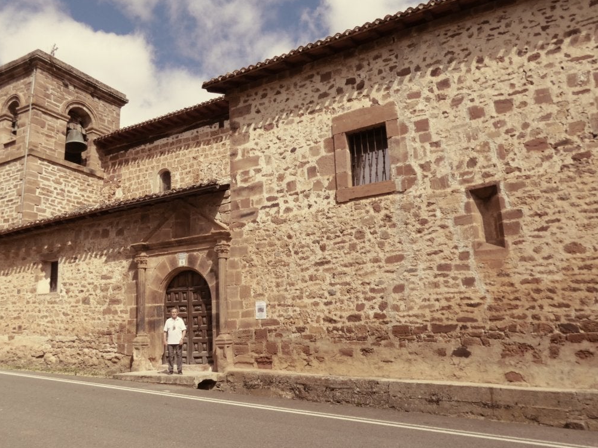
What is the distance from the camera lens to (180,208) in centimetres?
1083

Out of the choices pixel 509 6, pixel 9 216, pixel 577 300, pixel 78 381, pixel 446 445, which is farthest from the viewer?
pixel 9 216

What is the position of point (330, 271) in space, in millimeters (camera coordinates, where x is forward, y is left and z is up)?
(8343, -556, -851)

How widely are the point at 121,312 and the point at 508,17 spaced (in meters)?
10.2

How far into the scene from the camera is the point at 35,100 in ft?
52.6

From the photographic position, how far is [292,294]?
865cm

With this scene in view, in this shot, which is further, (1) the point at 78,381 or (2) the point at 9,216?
(2) the point at 9,216

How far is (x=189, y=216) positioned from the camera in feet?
35.0

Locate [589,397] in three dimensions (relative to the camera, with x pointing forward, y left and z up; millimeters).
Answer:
(5929, -3616, -2167)

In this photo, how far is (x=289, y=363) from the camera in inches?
334

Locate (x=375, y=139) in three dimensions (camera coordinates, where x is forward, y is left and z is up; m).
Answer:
(8.64, -1.40, 1.56)

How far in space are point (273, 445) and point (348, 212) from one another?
4.56m

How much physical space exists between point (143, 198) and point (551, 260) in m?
8.38

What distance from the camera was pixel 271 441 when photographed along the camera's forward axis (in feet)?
15.8

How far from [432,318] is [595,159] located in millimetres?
3201

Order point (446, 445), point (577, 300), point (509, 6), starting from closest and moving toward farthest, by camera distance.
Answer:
point (446, 445), point (577, 300), point (509, 6)

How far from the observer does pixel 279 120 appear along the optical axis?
9515mm

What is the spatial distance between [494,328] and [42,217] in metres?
14.6

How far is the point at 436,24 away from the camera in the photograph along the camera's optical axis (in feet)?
26.8

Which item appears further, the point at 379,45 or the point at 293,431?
the point at 379,45

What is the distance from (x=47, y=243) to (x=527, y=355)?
12265 mm

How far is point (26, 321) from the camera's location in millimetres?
12933

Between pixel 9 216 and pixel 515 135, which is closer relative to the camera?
pixel 515 135
